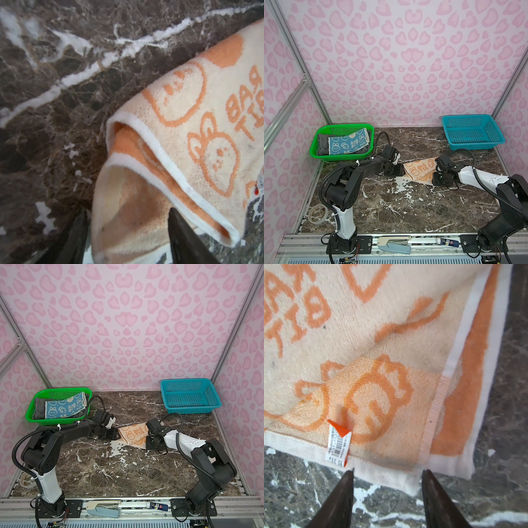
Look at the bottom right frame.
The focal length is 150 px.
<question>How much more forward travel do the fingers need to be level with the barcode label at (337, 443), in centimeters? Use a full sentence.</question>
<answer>Measured along the approach axis, the fingertips are short of the barcode label at (337, 443) by 2.5 cm.</answer>
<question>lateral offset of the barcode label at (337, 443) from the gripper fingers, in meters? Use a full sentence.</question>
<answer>For the fingers to line up with the barcode label at (337, 443), the hand should shift 0.036 m left.</answer>
